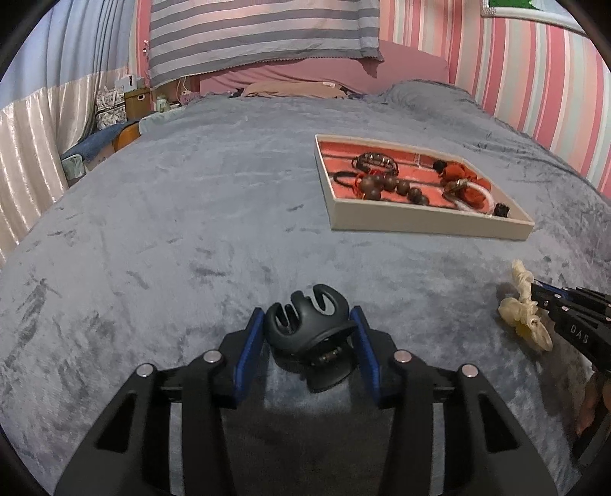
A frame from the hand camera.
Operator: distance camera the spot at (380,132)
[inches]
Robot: ~22.8 in
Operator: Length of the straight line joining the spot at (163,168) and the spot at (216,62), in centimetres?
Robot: ~149.2 cm
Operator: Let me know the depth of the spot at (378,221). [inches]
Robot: ~8.8 in
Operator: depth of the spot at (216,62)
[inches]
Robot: ~46.5 in
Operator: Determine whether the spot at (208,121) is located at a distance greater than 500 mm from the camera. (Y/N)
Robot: Y
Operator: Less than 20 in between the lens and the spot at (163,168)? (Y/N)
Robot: Y
